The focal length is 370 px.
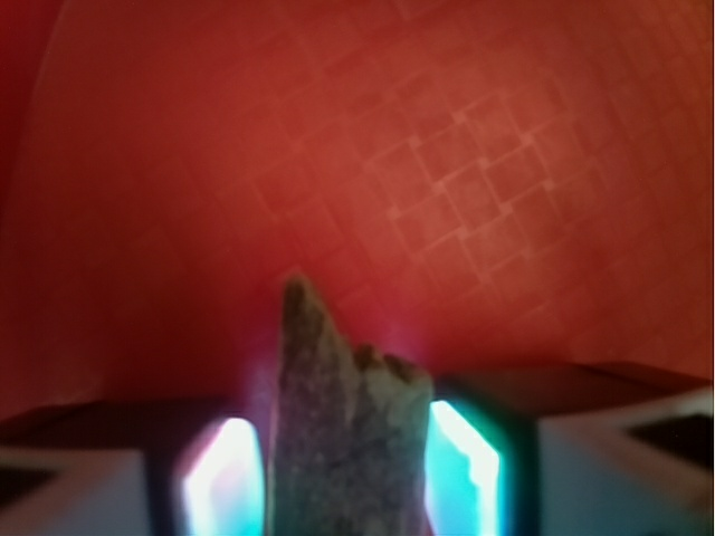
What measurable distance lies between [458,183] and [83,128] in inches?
3.03

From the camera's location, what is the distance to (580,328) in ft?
0.24

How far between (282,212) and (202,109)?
26 millimetres

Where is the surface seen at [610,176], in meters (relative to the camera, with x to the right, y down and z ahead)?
(0.056, -0.020, 0.073)

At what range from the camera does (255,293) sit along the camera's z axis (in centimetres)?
7.4

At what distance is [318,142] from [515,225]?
0.04 metres

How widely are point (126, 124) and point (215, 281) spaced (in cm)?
3.6

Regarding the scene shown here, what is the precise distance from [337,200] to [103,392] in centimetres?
6.3

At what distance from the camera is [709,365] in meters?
0.07

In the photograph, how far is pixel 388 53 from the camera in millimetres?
71

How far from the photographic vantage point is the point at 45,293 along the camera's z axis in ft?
0.24

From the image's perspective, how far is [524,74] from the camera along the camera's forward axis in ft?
0.23

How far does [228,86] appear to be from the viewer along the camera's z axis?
0.233 feet

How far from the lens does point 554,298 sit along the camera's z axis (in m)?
0.07

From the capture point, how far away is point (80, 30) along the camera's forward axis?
0.07 m

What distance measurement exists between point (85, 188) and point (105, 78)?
23 millimetres

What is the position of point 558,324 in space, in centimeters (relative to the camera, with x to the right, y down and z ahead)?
(4.5, 1.1, 7.5)

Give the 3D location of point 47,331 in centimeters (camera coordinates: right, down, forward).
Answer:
(-6.2, 1.2, 7.4)
